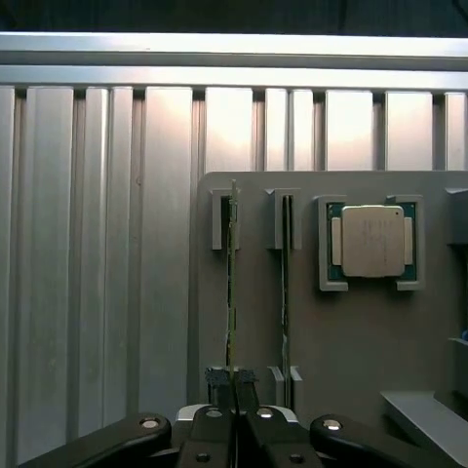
<question>If the square silver processor were pushed directly toward the centre of the photo, which way would it move in the image, right or left?</question>
<answer>left</answer>
<question>Which side of the photo is the square silver processor not on, left or right?</question>
<answer>left</answer>
